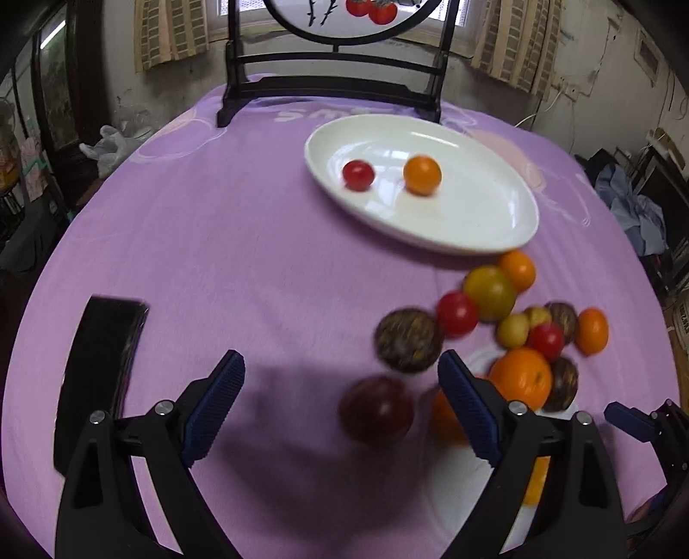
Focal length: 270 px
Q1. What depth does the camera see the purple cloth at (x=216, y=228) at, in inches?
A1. around 8.0 in

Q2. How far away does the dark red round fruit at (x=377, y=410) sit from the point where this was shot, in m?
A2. around 0.108 m

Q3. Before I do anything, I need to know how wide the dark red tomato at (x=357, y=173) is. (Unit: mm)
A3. around 28 mm

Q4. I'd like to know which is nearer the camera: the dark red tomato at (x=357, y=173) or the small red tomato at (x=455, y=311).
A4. the small red tomato

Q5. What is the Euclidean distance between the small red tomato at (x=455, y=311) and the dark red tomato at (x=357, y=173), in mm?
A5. around 144 mm

